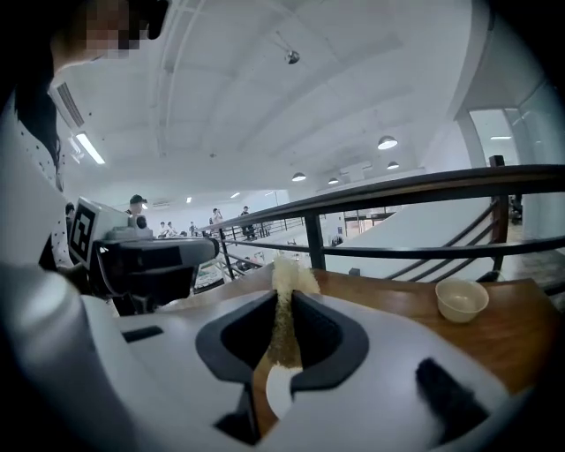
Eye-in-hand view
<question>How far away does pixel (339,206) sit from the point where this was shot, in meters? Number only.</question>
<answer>0.475</answer>
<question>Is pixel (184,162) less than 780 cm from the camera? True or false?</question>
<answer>True</answer>
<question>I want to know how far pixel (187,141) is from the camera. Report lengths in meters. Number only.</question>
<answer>2.996</answer>
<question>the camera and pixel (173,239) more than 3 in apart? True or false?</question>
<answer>True</answer>
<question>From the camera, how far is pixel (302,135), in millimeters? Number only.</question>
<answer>3866</answer>
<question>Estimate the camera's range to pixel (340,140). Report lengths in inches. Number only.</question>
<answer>163.6</answer>
